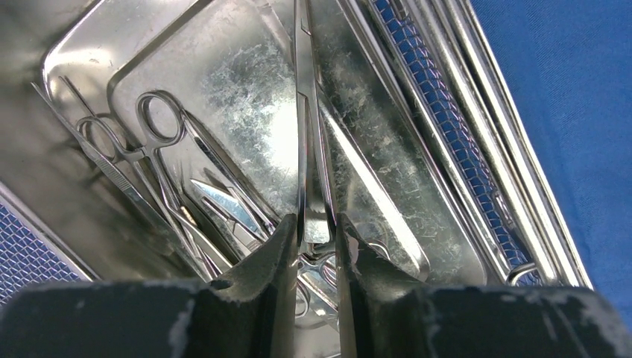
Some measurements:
From point 254,16, how far is point 563,198 (centimetres)? 15.9cm.
What distance is there between point 154,25 and point 220,148 (centimetres)? 5.7cm.
For this image, determine the depth of point 254,16. Measure in centimetres. 12.7cm.
Camera-to-point 220,148 range (centimetres)? 15.0cm.
I'm checking: point 151,274 further than 13cm from the camera? Yes.
camera to point 98,205 distance pls
Measure in centimetres. 15.9cm.
depth of point 228,260 relative to point 154,25, how much more
Measure in centimetres. 4.3cm.
